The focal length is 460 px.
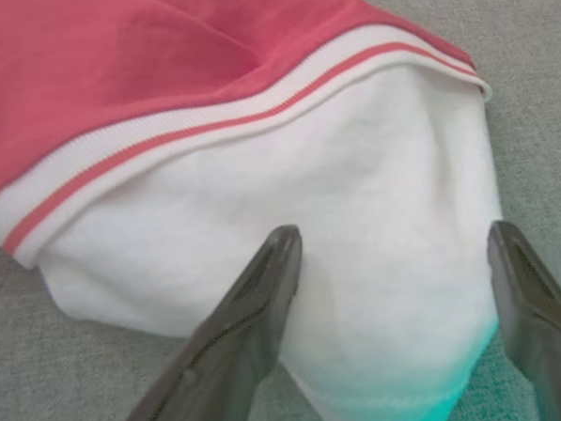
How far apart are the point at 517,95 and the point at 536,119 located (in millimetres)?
14

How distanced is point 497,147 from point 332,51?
0.069 meters

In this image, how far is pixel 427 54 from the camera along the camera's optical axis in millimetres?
136

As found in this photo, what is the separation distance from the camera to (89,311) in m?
0.122

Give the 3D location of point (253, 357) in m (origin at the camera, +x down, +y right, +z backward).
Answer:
(0.026, -0.004, -0.084)

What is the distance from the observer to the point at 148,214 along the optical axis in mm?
116

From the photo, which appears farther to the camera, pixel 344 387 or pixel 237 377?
pixel 344 387

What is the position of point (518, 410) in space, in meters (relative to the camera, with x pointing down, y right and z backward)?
(0.053, 0.062, -0.113)

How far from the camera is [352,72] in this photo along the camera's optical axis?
0.416 feet

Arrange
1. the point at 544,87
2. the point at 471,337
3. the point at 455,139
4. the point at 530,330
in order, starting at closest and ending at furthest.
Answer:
1. the point at 530,330
2. the point at 471,337
3. the point at 455,139
4. the point at 544,87

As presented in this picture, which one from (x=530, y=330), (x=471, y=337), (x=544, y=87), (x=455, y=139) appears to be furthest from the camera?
(x=544, y=87)

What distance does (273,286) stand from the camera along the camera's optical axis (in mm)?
91

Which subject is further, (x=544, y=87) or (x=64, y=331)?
(x=544, y=87)

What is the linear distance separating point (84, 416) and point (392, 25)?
0.135 meters

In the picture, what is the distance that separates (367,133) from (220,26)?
63 mm

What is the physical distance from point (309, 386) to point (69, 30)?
0.386 ft

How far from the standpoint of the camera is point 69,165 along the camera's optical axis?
0.397 ft

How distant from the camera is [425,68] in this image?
136mm

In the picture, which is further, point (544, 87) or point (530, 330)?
point (544, 87)

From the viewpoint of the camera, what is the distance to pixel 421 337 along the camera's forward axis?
0.333 ft

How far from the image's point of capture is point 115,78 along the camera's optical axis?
0.137 m

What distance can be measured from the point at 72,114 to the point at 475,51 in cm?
14.8

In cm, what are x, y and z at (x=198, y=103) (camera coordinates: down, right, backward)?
(-2.9, -2.1, -13.3)
